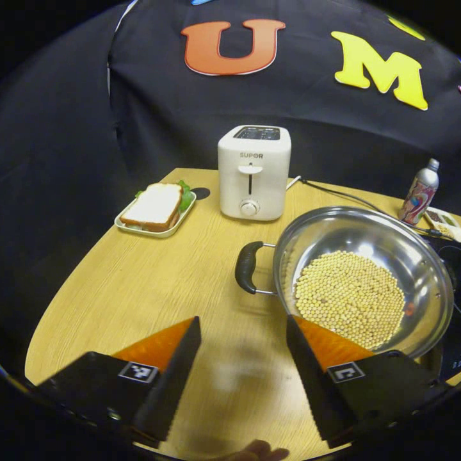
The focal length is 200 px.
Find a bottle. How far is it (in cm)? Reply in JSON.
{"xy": [413, 205], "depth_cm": 36.1}
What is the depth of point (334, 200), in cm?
47.1
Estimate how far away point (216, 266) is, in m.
0.294
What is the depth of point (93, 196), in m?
0.508
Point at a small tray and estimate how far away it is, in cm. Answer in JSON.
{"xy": [169, 232], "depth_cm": 32.8}
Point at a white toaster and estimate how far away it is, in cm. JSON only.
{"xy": [254, 146], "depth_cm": 28.7}
